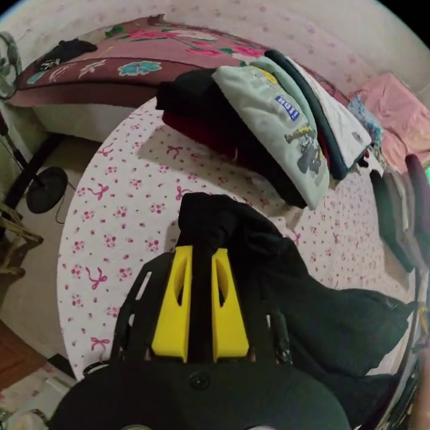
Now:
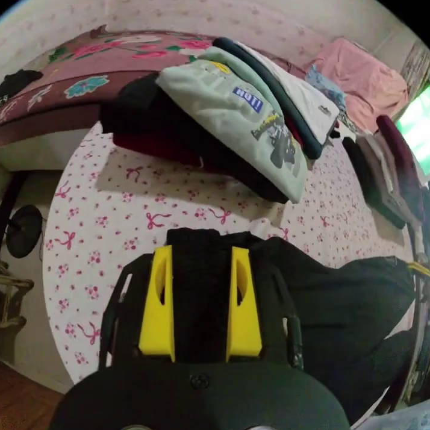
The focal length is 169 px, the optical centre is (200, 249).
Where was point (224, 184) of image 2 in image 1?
[252, 180]
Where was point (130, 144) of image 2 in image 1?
[177, 124]
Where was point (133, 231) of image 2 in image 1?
[162, 198]
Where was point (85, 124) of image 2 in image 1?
[132, 104]
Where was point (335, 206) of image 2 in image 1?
[349, 228]
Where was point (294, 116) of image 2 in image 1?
[327, 134]
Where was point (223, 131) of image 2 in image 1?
[260, 130]
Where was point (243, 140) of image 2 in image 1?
[276, 141]
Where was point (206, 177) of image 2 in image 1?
[236, 170]
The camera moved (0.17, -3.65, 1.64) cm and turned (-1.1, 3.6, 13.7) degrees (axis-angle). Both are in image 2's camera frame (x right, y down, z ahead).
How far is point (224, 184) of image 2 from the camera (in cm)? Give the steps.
Match in image 1: (252, 180)
Lens distortion: too large to triangulate
Depth ~ 24.8 cm
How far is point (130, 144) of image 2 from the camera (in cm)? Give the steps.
Match in image 1: (177, 124)
Lens distortion: too large to triangulate
Depth ~ 19.1 cm
